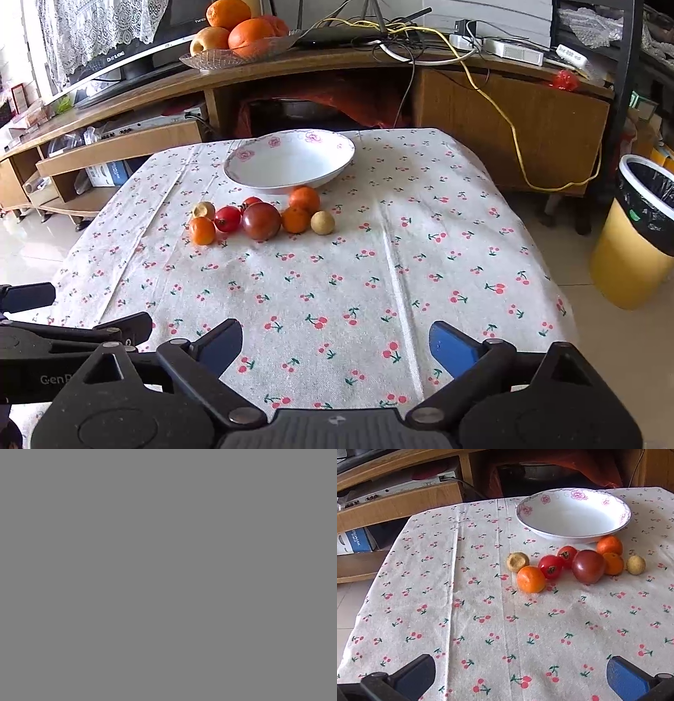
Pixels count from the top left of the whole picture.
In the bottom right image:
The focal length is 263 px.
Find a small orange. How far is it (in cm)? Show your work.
Position in the image: (612, 563)
Endpoints: (611, 552), (615, 575)
Size in pixels = √((615 − 611)² + (575 − 552)²) = 23 px
Real size ≈ 2.9 cm
Depth = focal length × real size ÷ size in pixels = 263 × 2.9 ÷ 23 = 33.2 cm
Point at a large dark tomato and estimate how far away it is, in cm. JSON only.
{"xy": [588, 566], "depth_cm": 29.1}
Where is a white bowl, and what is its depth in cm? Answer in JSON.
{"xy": [573, 517], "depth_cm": 42.0}
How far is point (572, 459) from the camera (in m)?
0.54
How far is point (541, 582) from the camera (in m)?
0.29
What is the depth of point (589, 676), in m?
0.22
